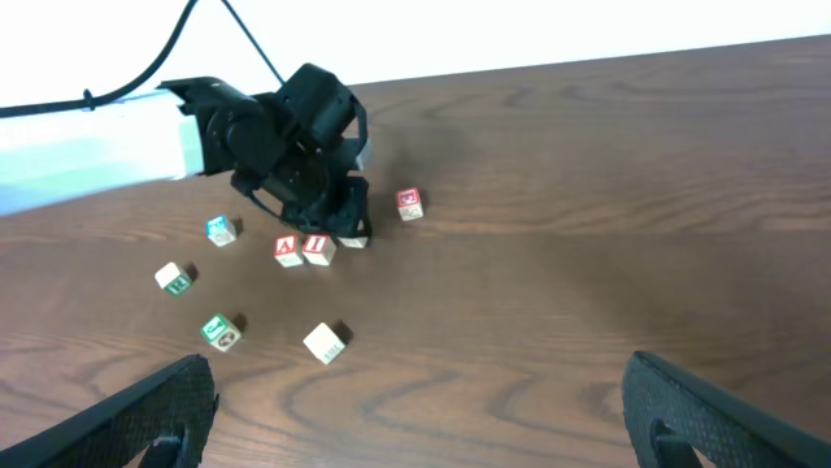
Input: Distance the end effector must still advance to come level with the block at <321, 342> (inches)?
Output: 12.3 in
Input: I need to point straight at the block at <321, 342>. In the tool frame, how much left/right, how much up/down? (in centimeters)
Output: left by 10.5 cm / down by 24.3 cm
